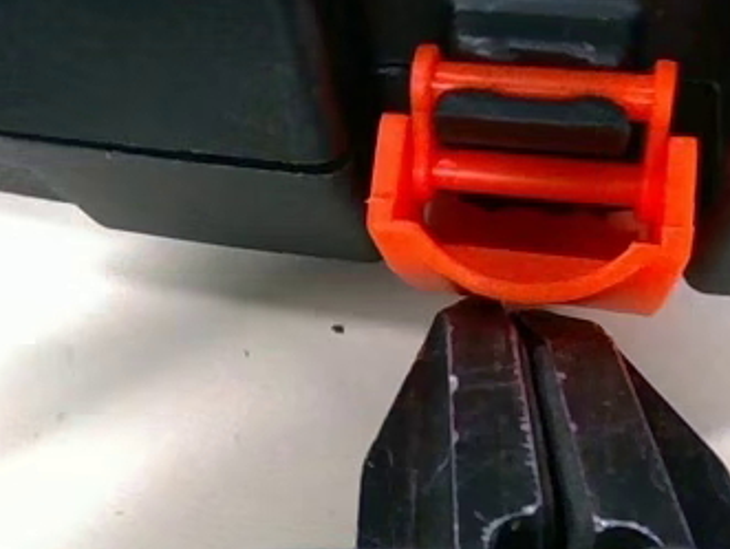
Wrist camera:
[INFO] camera-to-point [126, 201] distance: 9.9 cm
[INFO] point [618, 16] distance from viewpoint: 6.4 cm
[INFO] range point [126, 201] to point [274, 508]: 3.9 cm
